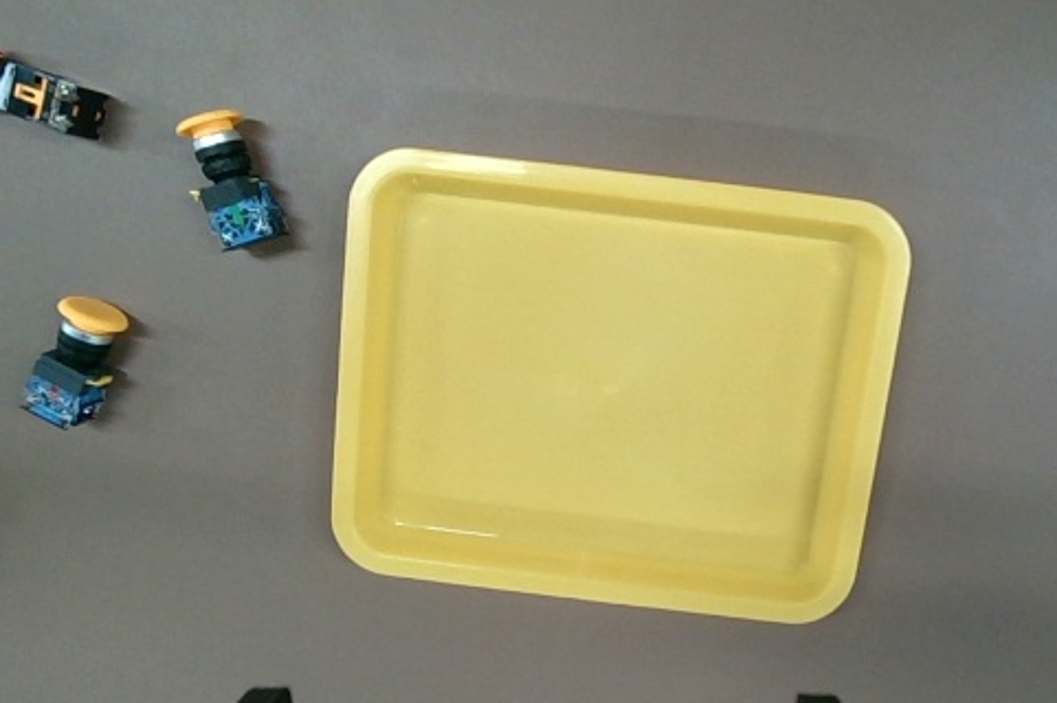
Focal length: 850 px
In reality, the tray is thirty-three centimetres wide.
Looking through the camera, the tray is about fifty-five centimetres away.
